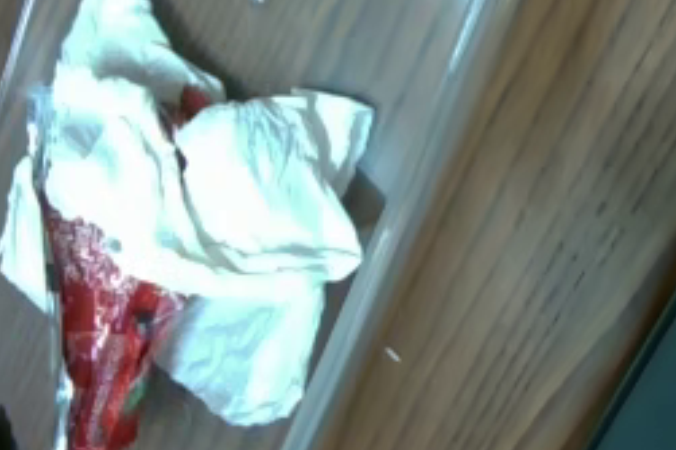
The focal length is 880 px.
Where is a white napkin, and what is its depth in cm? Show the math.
Pixel: (230, 230)
Endpoints: (53, 120), (329, 282)
Span in the image = sqrt((329 - 53)^2 + (282 - 120)^2) = 320 px
Physical span ≈ 9.8 cm
Depth = focal length * physical span / span in the image = 880 * 9.8 / 320 = 26.9 cm
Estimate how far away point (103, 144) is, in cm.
26.3
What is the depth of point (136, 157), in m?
0.263
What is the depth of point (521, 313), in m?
0.277
